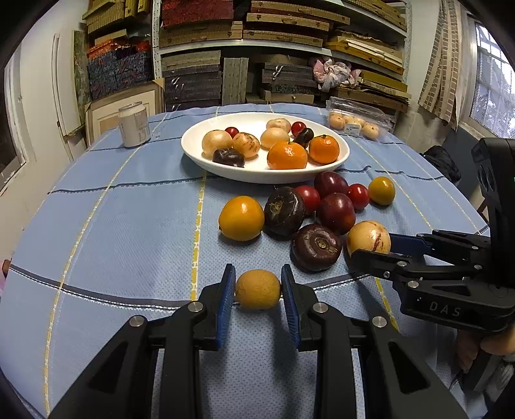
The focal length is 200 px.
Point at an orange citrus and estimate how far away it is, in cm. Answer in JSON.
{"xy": [285, 154], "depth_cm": 21.4}
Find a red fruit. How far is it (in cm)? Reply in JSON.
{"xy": [335, 213], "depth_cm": 16.6}
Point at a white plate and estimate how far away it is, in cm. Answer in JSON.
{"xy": [253, 122], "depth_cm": 36.9}
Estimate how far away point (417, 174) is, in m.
0.31
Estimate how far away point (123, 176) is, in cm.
25.4
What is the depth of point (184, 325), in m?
0.07
